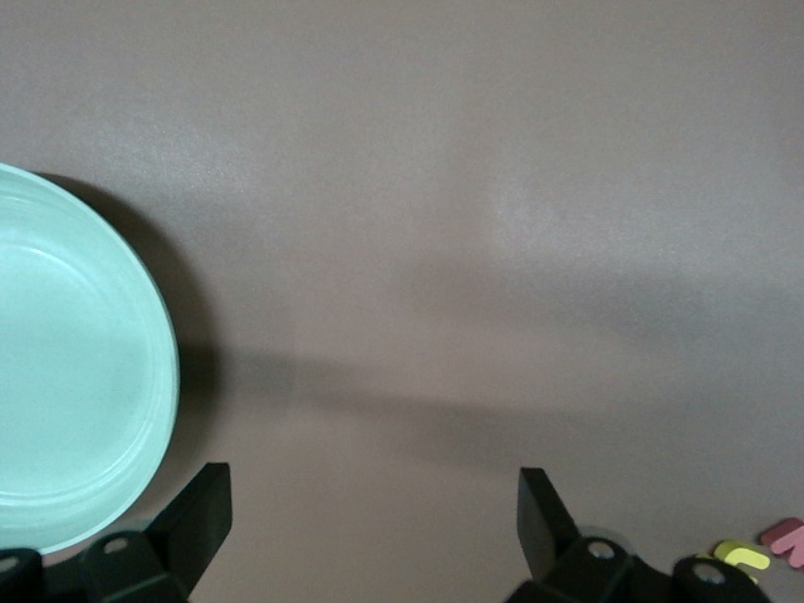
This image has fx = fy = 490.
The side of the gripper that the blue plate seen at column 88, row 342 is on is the left.
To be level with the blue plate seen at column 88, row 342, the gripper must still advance 0.09 metres.
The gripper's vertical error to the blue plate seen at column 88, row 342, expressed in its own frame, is 0.04 metres up.
